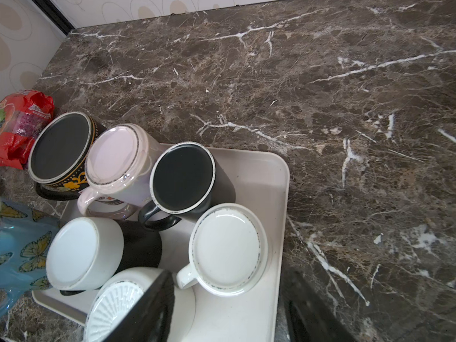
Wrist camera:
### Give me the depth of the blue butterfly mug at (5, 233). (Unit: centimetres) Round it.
Maybe 21 cm.

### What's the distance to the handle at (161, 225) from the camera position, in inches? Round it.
The handle at (161, 225) sits about 10 in away.

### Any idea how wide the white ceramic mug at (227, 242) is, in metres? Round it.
I'd say 0.08 m.

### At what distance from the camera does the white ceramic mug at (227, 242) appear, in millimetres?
Estimated at 188 mm.

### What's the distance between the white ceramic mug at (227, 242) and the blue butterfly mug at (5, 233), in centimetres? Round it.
About 25 cm, straight-line.

